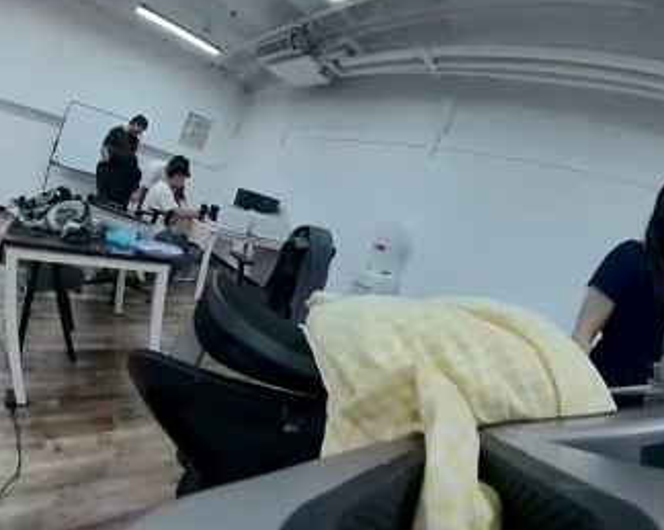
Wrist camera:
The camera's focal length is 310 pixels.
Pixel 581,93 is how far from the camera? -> Roughly 172 centimeters.
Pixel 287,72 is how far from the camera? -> Roughly 382 centimeters.
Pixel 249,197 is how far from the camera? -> Roughly 388 centimeters.
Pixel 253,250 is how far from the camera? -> Roughly 447 centimeters.
